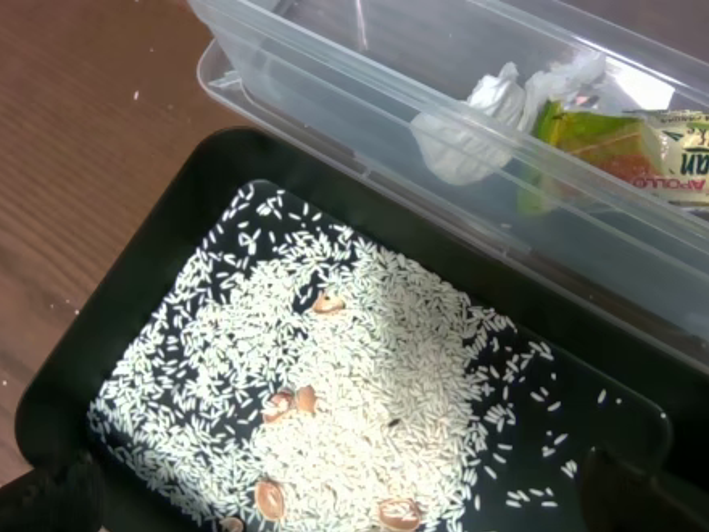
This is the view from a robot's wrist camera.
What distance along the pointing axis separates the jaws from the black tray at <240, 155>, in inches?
Around 8.0 inches to go.
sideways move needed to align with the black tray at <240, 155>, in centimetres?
Looks like 4.9 centimetres to the left.
